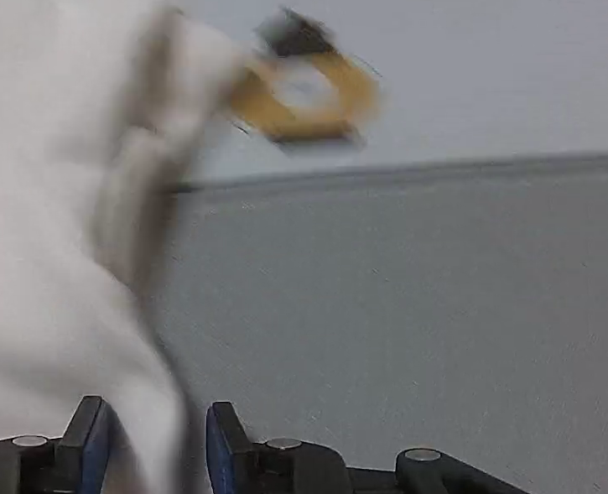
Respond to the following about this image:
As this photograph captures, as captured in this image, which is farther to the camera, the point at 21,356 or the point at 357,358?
the point at 357,358

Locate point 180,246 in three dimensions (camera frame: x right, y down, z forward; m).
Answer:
(-0.046, 0.000, 0.233)

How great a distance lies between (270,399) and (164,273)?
0.062m

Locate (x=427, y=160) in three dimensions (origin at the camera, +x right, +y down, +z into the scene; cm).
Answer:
(5.1, -3.4, 25.0)

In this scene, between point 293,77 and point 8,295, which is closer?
point 8,295

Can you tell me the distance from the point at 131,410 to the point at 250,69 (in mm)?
178

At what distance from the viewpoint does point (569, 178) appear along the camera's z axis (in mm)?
244

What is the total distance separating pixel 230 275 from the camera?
227mm

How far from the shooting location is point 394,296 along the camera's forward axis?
0.725 feet

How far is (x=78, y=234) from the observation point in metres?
0.171

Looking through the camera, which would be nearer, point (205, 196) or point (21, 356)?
point (21, 356)

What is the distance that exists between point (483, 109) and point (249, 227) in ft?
0.381

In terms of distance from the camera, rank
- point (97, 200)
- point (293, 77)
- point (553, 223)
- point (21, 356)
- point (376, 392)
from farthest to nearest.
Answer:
point (293, 77)
point (553, 223)
point (376, 392)
point (97, 200)
point (21, 356)

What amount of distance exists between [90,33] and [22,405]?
0.464 ft

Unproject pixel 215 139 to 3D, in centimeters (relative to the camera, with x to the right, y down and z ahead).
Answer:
(-3.6, -4.5, 25.7)

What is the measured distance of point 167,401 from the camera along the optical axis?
0.153 meters

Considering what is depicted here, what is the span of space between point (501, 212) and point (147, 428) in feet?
0.517

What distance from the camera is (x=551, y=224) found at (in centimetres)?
23.3

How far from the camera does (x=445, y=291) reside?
22.1cm

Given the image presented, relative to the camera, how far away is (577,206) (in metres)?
0.237

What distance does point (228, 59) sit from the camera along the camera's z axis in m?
0.267

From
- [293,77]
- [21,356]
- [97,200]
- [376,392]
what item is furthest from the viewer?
[293,77]

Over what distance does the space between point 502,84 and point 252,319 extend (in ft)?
0.513
